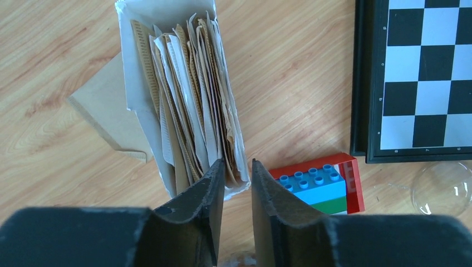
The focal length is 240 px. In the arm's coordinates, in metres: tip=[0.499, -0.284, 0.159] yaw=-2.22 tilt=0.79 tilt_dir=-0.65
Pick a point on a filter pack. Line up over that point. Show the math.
Filter pack: at (186, 100)
Going straight down, the gripper lands at: (238, 160)
Gap right in the image ≈ -0.036 m
Gap up in the image ≈ 0.039 m
Image right, in the arm's axes = (cos(yaw), sin(yaw)) = (cos(-2.22), sin(-2.22)) = (-0.605, -0.797)
Image up, in the arm's axes = (-sin(yaw), cos(yaw)) = (0.797, -0.605)
Move = gap right · image right + gap up · image up = -0.036 · (-0.605, -0.797) + 0.039 · (0.797, -0.605) = (0.053, 0.005) m
Goal = tip + move = (0.499, -0.284) + (0.053, 0.005) = (0.552, -0.279) m
Length of the move = √(0.053² + 0.005²) = 0.053 m
Lined up already (within 0.02 m)? 0.053 ≥ 0.02, so no
